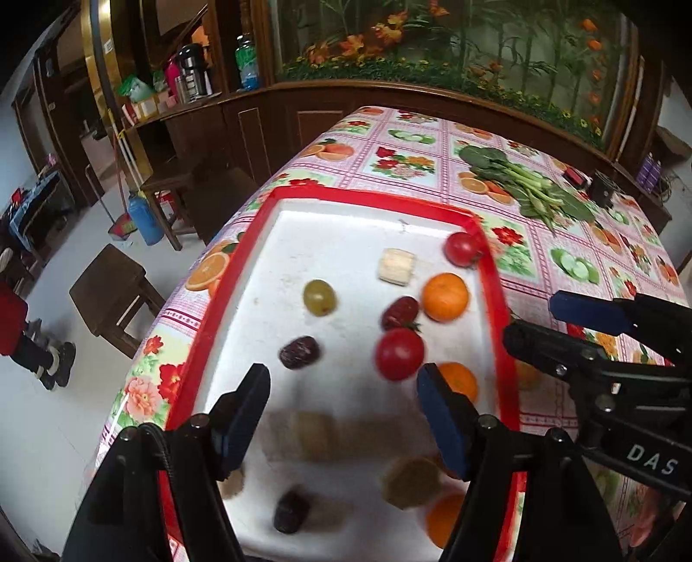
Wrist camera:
What would you say the width of the pale banana chunk at (396,266) is in cm?
Answer: approx. 2.7 cm
dist the green grape at (319,296) to the purple-brown date at (299,351) in cm?
Answer: approx. 4.0 cm
Quick check: width of the purple-brown date at (299,351) in cm?
Answer: approx. 2.6 cm
Can I get the width of the green grape at (319,296) in cm?
Answer: approx. 2.2 cm
Of the dark red date at (399,312) and the tomato at (462,250), which one is farther from the camera?
Answer: the tomato
Tell me which of the tray at (491,277) and the purple-brown date at (299,351) sits nearer to the lens.
Answer: the purple-brown date
